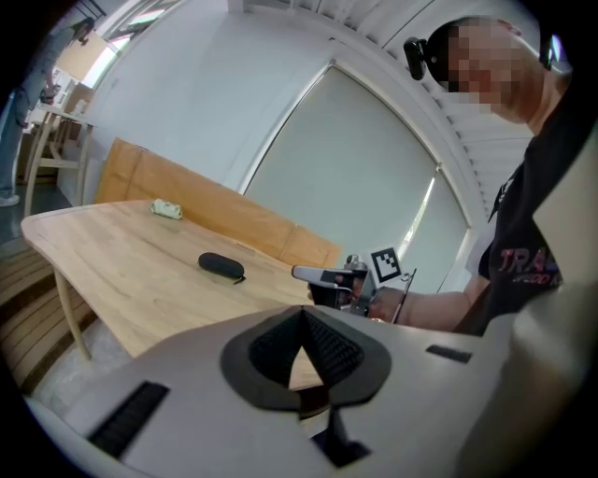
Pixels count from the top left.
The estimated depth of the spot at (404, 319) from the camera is 17.2 centimeters.
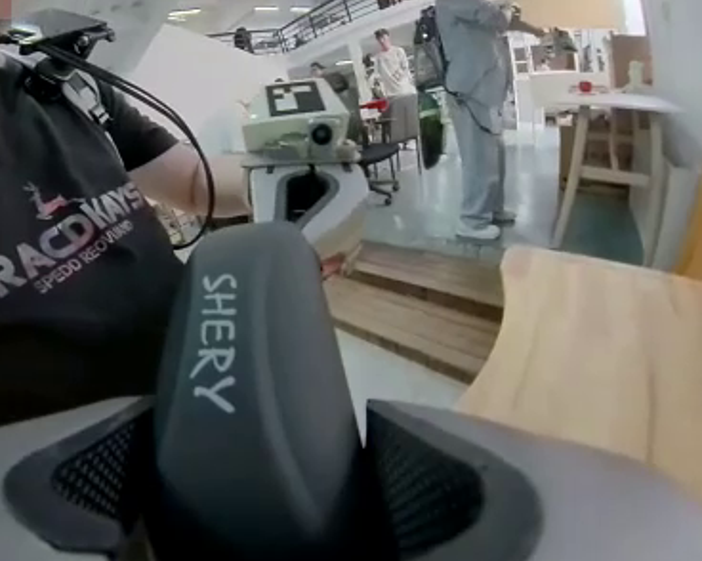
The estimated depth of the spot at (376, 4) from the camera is 440.6 centimeters.
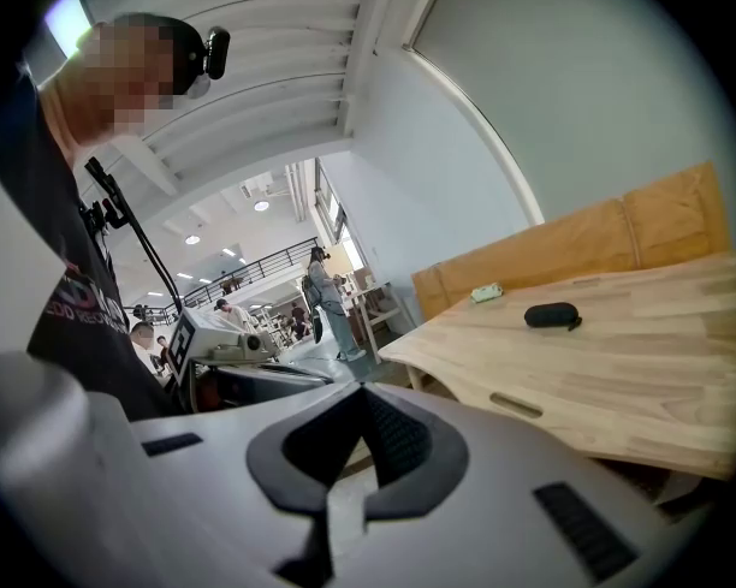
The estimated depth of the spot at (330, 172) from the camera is 270.3 centimeters.
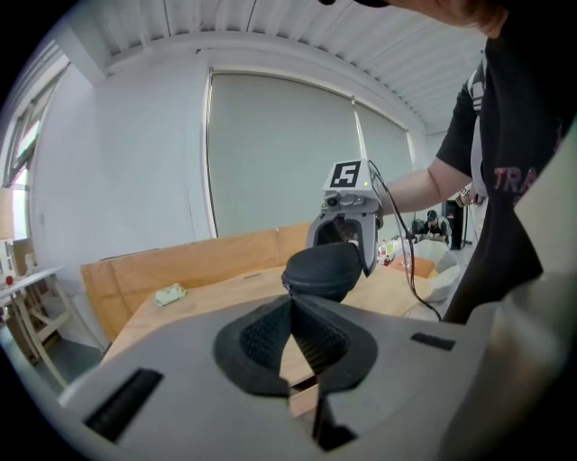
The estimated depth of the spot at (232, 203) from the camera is 96.1 centimeters.
